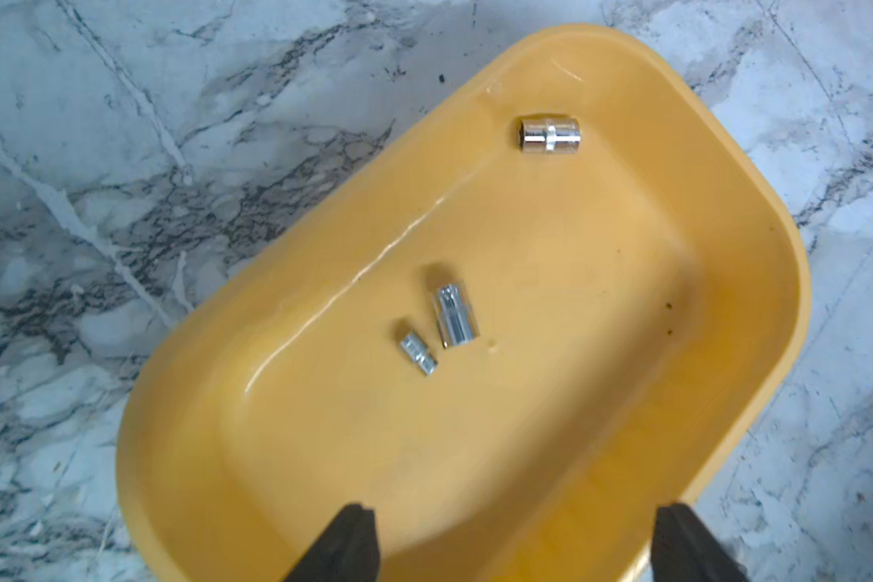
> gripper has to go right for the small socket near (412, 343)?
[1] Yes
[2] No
2
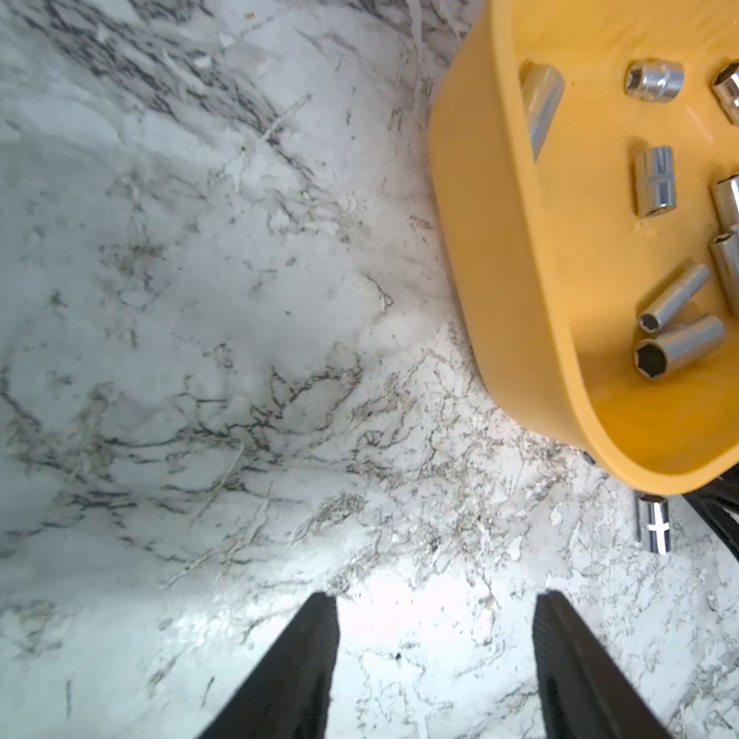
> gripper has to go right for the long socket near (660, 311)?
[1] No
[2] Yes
2
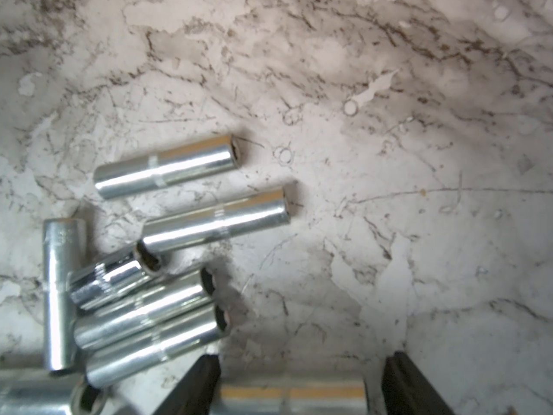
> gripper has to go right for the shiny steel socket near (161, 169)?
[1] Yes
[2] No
2
